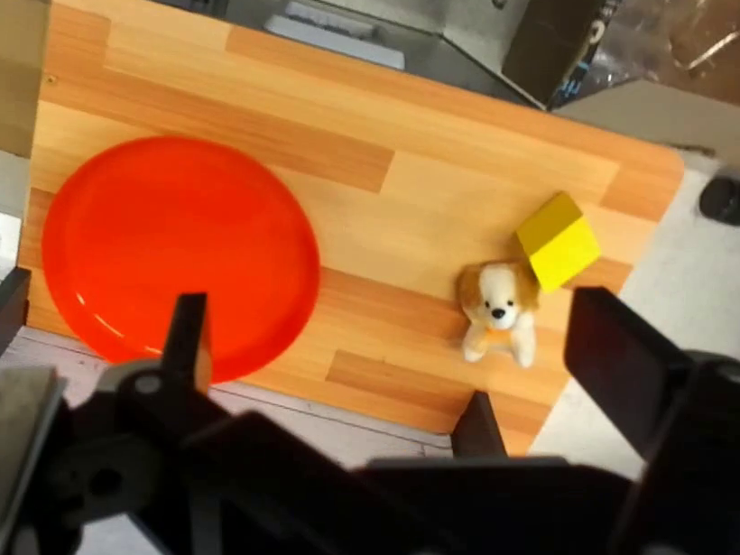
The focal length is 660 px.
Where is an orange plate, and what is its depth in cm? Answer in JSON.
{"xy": [180, 250], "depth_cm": 45.4}
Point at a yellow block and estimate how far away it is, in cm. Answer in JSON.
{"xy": [559, 244], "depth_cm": 39.6}
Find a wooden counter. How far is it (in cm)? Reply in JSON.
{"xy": [460, 195], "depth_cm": 42.3}
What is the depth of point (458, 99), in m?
0.404
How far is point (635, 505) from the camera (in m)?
0.076
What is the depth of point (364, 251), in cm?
44.4
